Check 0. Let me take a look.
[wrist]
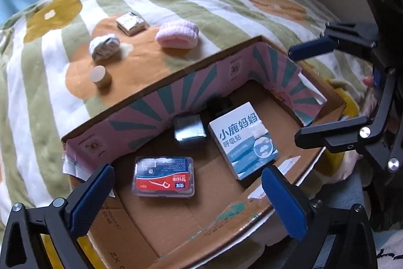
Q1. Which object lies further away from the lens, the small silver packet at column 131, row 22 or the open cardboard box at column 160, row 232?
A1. The small silver packet.

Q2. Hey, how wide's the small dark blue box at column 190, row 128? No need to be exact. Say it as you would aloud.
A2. Four centimetres.

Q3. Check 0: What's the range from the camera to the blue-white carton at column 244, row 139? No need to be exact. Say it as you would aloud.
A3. Twenty-three centimetres.

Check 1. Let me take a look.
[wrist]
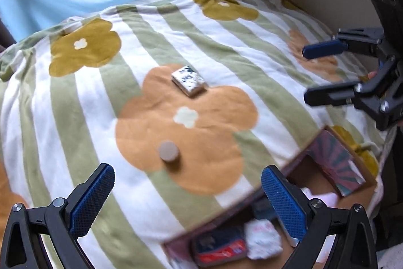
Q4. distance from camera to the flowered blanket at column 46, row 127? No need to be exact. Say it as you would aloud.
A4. Thirty centimetres.

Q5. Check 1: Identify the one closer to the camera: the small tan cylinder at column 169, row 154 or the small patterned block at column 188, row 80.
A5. The small tan cylinder.

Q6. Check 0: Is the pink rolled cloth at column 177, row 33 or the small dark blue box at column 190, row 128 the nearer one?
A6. The small dark blue box.

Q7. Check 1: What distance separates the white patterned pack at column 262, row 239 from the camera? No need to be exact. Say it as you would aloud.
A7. Twenty centimetres.

